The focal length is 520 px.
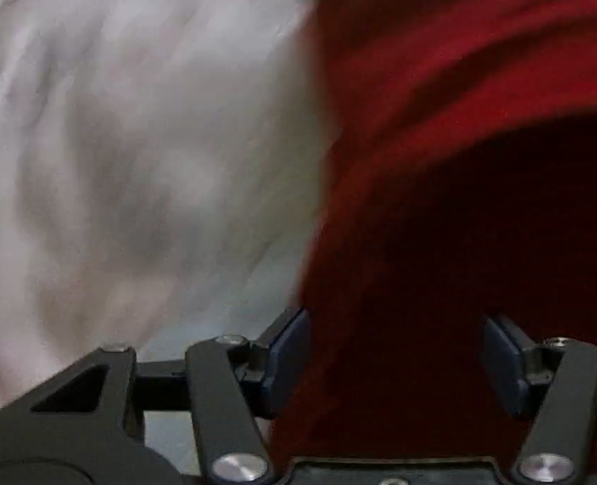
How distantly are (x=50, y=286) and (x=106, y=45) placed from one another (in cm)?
17.2

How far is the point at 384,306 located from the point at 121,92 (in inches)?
7.95

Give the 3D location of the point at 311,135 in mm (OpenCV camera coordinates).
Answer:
(5, -44, 211)

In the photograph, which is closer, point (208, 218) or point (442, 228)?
point (442, 228)

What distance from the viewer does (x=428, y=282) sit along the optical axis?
159 millimetres

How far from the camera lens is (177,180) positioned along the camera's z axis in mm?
227

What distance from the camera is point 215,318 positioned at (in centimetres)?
18.9

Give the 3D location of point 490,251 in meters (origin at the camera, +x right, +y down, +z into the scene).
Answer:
(0.059, 0.003, 0.155)

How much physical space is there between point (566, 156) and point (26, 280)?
25.0 cm

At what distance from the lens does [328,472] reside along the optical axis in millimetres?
65

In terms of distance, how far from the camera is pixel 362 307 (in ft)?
0.532

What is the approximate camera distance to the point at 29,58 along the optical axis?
1.212 ft

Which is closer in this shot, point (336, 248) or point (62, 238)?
point (336, 248)

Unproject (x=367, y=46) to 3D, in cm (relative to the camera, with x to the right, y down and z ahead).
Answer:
(3.0, -8.8, 22.1)

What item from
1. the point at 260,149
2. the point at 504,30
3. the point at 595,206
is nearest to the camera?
the point at 595,206

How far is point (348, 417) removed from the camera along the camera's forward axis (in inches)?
6.20

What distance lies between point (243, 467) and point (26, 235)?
240 mm

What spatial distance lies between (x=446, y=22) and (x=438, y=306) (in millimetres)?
128

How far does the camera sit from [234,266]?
0.196m

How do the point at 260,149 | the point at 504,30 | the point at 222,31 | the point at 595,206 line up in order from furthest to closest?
1. the point at 222,31
2. the point at 260,149
3. the point at 504,30
4. the point at 595,206

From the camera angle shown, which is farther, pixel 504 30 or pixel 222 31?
pixel 222 31

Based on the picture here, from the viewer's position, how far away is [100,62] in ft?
1.006

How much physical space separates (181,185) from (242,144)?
32 millimetres
